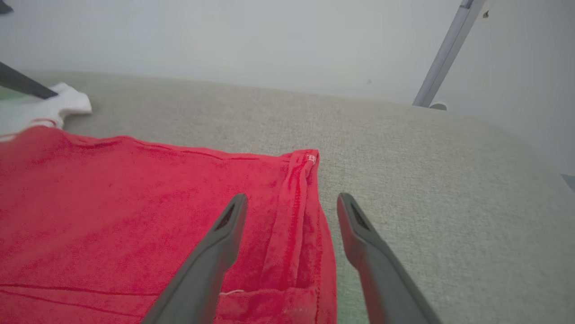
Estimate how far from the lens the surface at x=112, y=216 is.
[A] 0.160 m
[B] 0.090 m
[A] 0.160 m
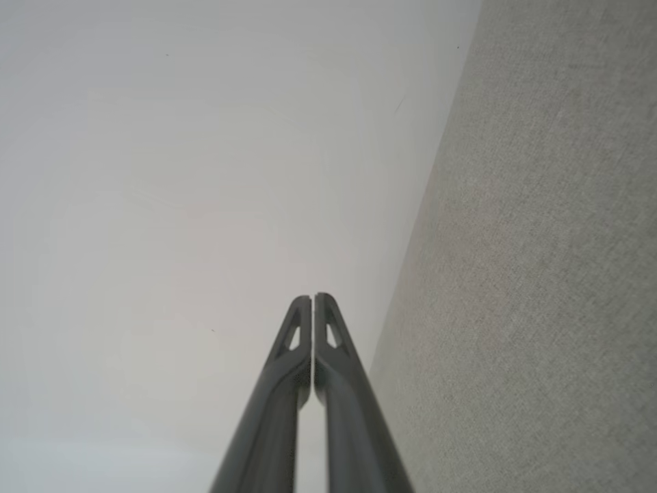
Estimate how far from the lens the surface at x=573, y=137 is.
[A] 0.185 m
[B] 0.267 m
[A] 0.185 m
